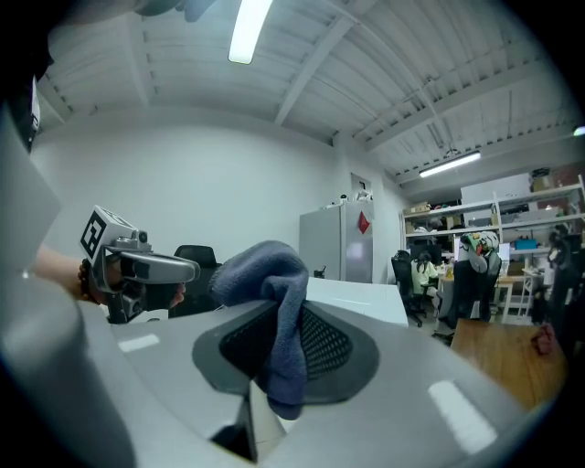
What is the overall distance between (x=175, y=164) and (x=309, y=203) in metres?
1.497

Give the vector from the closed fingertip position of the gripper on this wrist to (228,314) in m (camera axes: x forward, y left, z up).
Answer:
(-0.032, 0.032, 0.002)

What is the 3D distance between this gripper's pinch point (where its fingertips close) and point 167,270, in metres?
0.143

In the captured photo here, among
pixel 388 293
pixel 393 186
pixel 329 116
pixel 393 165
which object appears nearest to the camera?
pixel 388 293

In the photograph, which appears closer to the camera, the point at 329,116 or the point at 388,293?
the point at 388,293

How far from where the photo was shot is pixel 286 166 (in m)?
1.534

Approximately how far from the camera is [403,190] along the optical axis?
2930 millimetres

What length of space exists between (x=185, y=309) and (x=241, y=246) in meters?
0.746

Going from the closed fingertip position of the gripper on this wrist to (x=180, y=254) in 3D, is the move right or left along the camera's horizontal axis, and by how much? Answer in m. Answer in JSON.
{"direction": "left", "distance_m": 0.898}

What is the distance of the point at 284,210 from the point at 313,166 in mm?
761

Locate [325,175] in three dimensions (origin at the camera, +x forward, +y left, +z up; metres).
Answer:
(1.781, -0.471, 0.781)

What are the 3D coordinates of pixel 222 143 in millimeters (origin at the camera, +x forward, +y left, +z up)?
(1232, 734, 950)

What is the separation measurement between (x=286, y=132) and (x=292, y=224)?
123.0cm

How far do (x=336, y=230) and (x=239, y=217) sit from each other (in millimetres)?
886

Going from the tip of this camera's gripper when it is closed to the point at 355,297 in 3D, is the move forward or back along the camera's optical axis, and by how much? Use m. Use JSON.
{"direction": "forward", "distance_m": 0.269}

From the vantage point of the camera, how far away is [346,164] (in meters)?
1.674

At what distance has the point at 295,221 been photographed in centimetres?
151.8

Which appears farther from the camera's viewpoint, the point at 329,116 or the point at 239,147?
the point at 329,116

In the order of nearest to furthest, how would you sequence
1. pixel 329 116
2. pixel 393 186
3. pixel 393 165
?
pixel 329 116, pixel 393 165, pixel 393 186

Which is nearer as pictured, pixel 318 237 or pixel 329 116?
pixel 318 237

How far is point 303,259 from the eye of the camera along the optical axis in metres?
1.320

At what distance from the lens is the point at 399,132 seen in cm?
138.0

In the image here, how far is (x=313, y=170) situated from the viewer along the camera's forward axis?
1700mm

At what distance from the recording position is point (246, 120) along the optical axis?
4.471ft

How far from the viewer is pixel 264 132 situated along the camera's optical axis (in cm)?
145.0

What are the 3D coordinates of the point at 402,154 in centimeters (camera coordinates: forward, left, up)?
(202.1, -215.2, 152.9)

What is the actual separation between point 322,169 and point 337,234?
45.34 inches
